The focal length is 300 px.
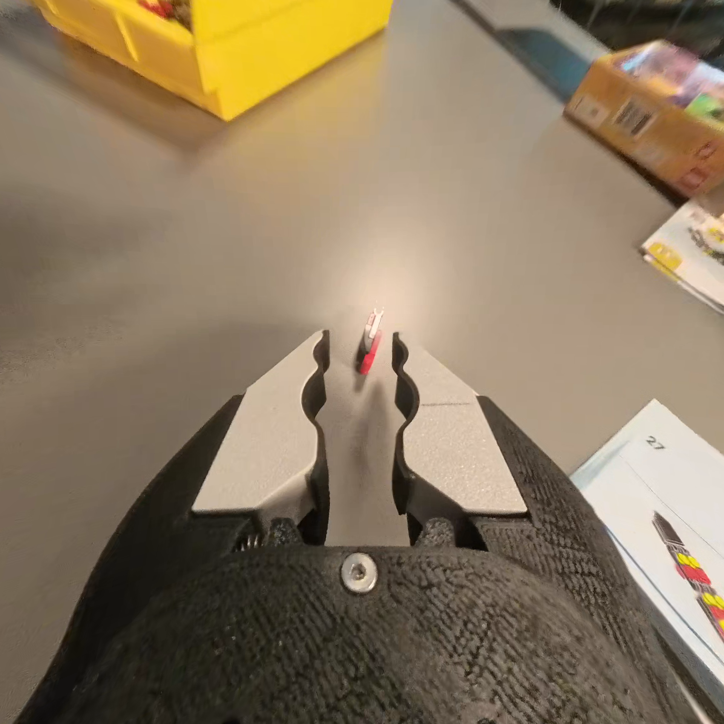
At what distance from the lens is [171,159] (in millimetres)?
216

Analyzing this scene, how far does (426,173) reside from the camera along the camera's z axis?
0.252 metres

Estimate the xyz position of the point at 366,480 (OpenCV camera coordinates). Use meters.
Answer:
(0.002, 0.058, 0.147)

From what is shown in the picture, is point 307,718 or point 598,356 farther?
point 598,356

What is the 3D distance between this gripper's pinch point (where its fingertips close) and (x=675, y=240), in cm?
29.9

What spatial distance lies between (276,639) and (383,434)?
117mm

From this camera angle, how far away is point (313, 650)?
42 millimetres

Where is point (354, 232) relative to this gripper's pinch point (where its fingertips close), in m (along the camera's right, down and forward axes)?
(-0.005, -0.077, 0.060)

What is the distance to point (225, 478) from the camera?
7.0 cm

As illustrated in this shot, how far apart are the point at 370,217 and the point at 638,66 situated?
318 mm

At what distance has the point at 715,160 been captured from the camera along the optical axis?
0.261m

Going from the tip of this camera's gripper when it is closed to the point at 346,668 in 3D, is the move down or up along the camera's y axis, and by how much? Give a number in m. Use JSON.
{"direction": "down", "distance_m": 0.055}

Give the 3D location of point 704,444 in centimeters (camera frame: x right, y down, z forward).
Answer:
(20.2, 4.8, 17.9)

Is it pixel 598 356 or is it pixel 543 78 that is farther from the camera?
pixel 543 78

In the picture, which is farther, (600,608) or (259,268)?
(259,268)

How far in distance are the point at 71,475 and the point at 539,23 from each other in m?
0.705

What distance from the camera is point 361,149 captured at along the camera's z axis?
25.2 cm

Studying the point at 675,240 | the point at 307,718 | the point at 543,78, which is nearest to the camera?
the point at 307,718

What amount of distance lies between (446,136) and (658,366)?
0.830 ft

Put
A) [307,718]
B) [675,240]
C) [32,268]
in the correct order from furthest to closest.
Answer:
[675,240], [32,268], [307,718]

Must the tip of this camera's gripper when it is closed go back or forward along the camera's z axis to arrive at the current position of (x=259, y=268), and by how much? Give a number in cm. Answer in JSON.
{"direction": "forward", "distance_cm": 3.6}

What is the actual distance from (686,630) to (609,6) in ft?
13.938

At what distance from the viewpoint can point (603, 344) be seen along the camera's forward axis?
0.204 metres

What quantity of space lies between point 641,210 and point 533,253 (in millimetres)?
141

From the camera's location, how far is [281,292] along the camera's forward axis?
184 millimetres

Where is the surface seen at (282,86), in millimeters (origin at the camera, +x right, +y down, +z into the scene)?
(-70, -242, 266)

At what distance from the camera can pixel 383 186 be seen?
238mm
